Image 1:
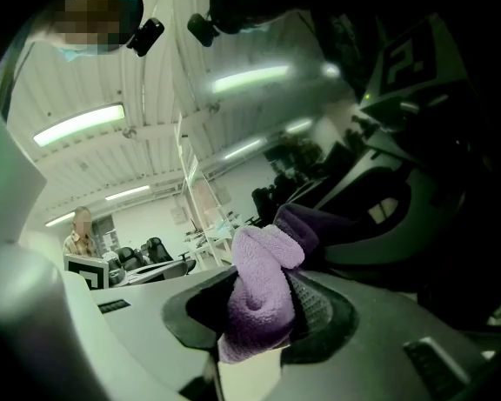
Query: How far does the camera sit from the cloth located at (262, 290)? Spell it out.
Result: Eight centimetres.
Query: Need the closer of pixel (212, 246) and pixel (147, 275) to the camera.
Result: Pixel (147, 275).
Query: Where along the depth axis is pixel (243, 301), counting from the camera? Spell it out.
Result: Eight centimetres.
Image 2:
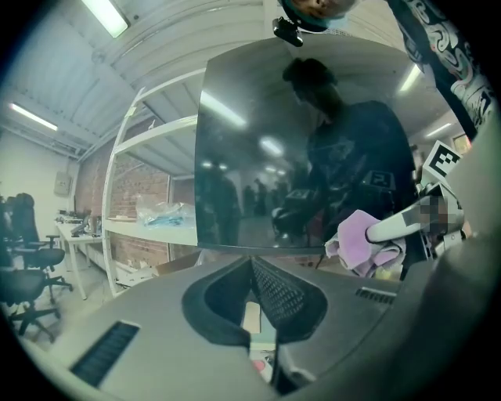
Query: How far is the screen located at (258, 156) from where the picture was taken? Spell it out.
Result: Twenty-five centimetres.
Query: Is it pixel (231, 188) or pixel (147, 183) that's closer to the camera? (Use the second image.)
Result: Pixel (231, 188).
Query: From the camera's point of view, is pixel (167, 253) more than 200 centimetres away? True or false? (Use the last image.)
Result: False.
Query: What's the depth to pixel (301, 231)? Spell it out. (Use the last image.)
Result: Twenty-two centimetres.
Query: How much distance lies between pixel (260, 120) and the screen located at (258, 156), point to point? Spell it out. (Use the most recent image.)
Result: Nine centimetres.
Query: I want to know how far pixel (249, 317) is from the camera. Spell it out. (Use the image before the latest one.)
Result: Seven centimetres.
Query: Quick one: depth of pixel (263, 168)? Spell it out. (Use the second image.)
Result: Twenty-five centimetres.
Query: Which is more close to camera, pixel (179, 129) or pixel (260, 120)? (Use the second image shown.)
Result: Pixel (260, 120).
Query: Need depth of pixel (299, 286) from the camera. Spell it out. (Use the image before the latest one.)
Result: Eight centimetres.
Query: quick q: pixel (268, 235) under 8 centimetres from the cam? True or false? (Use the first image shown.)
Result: False.
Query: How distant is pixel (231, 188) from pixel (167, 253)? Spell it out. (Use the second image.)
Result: One hundred twenty-nine centimetres.
